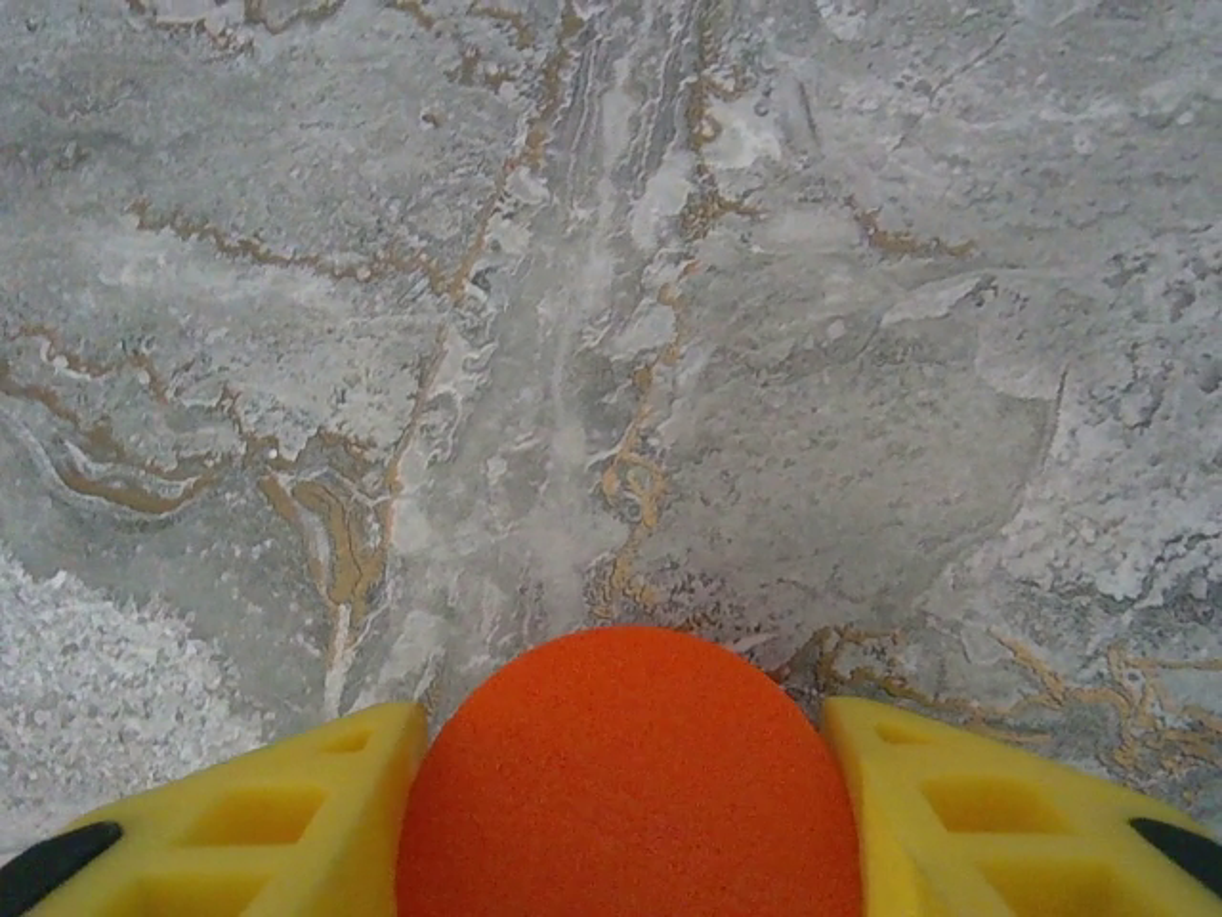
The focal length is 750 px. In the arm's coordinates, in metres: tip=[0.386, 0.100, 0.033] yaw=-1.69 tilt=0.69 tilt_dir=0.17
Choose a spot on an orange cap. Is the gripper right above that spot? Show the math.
Orange cap: pixel (631, 803)
Spot straight below the gripper: (622, 741)
Error right in the image ≈ 0.004 m
Error up in the image ≈ -0.003 m
Image right, in the arm's axes = (cos(yaw), sin(yaw)) = (cos(-1.69), sin(-1.69)) = (-0.119, -0.993)
Image up, in the arm's axes = (-sin(yaw), cos(yaw)) = (0.993, -0.119)
Move = error right × image right + error up × image up = 0.004 × (-0.119, -0.993) + (-0.003) × (0.993, -0.119) = (-0.003, -0.004) m
Goal = tip + move = (0.386, 0.100) + (-0.003, -0.004) = (0.383, 0.096) m
Distance to move = √((-0.003)² + (-0.004)²) = 0.005 m
Lined up (within 0.02 m)? 0.005 < 0.02, so yes
